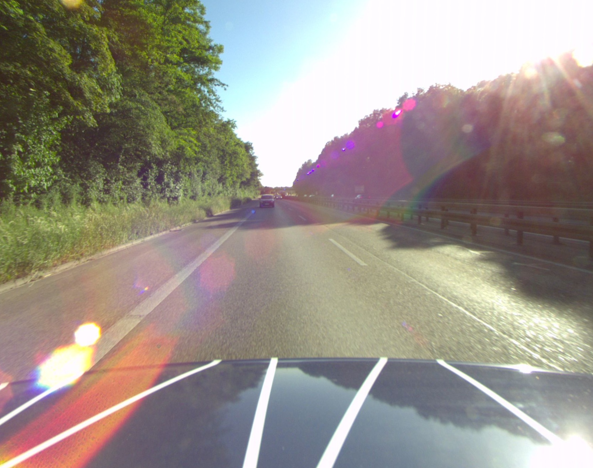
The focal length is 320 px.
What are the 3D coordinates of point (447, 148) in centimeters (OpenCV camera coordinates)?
(1908, -1113, 4182)

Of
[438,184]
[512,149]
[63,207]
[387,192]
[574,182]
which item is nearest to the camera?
[63,207]

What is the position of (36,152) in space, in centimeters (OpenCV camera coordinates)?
(-888, -275, 1016)

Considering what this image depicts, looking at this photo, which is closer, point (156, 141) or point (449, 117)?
point (156, 141)

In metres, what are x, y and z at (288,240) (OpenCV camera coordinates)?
(-0.32, 0.20, 11.26)

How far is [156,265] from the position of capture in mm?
7954

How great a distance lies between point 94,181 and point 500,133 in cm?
3825

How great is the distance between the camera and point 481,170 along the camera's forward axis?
36667 mm

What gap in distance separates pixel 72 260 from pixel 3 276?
80.8 inches

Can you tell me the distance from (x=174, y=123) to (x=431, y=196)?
37522mm

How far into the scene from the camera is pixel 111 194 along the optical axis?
16437mm

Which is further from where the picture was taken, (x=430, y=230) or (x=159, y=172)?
(x=159, y=172)

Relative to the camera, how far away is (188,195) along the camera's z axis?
3102 cm

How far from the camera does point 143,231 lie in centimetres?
1208

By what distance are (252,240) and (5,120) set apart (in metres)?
9.51

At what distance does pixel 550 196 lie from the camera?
28.4 meters

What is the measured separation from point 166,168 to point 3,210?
14.3 m

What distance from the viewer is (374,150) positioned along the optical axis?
66778mm

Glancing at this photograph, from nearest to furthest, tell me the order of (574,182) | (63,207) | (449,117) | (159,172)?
1. (63,207)
2. (159,172)
3. (574,182)
4. (449,117)

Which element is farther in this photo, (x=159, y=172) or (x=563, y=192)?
(x=563, y=192)

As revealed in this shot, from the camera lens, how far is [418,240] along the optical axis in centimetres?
1071

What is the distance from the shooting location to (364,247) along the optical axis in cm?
982

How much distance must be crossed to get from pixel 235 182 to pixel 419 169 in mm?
35617
